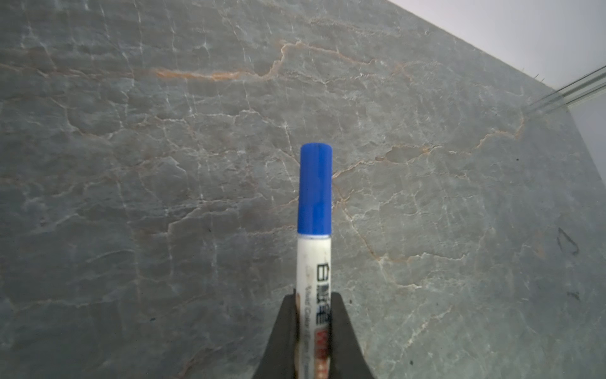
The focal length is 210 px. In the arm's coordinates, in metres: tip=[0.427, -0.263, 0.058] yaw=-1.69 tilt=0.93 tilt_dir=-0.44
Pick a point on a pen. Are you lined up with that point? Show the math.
Pen: pixel (314, 262)
Spot straight below the gripper: (305, 309)
Gap right in the picture ≈ -0.005 m (measured parallel to the ground, though from here the point appears right of the landing spot)
Gap up in the picture ≈ 0.017 m
Picture right, in the arm's axes = (cos(yaw), sin(yaw)) = (cos(-1.69), sin(-1.69)) = (-0.119, -0.993)
Picture up, in the arm's axes = (-sin(yaw), cos(yaw)) = (0.993, -0.119)
Move = gap right · picture right + gap up · picture up = -0.005 · (-0.119, -0.993) + 0.017 · (0.993, -0.119) = (0.017, 0.003) m
Goal = tip + move = (0.427, -0.263) + (0.017, 0.003) = (0.444, -0.260) m
Distance to move = √(0.017² + 0.003²) = 0.017 m
Lined up (within 0.02 m)? 0.017 < 0.02, so yes
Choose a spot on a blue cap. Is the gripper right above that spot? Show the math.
Blue cap: pixel (315, 190)
Spot straight below the gripper: (305, 309)
Gap right in the picture ≈ -0.007 m (measured parallel to the ground, though from here the point appears right of the landing spot)
Gap up in the picture ≈ 0.041 m
Picture right, in the arm's axes = (cos(yaw), sin(yaw)) = (cos(-1.69), sin(-1.69)) = (-0.119, -0.993)
Picture up, in the arm's axes = (-sin(yaw), cos(yaw)) = (0.993, -0.119)
Move = gap right · picture right + gap up · picture up = -0.007 · (-0.119, -0.993) + 0.041 · (0.993, -0.119) = (0.042, 0.002) m
Goal = tip + move = (0.427, -0.263) + (0.042, 0.002) = (0.469, -0.261) m
Distance to move = √(0.042² + 0.002²) = 0.042 m
Lined up (within 0.02 m)? 0.042 ≥ 0.02, so no
